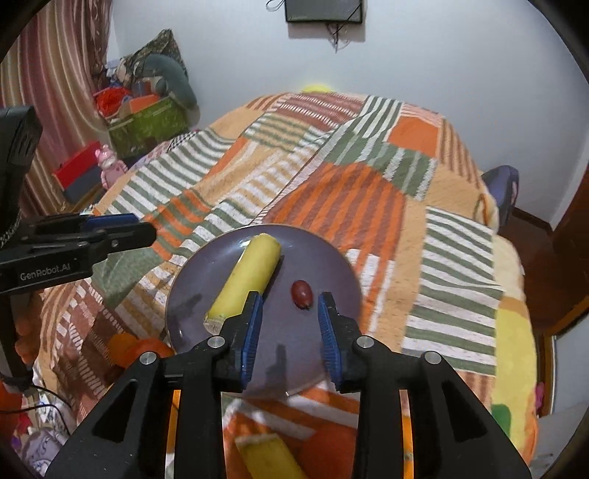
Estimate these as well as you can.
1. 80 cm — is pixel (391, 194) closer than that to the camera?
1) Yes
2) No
1
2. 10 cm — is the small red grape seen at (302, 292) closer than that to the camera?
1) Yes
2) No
2
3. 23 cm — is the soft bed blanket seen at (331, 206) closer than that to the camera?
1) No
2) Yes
1
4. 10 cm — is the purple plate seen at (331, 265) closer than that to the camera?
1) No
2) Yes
1
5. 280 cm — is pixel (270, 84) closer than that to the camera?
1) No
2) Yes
2
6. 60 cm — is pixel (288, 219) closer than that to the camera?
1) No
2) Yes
2
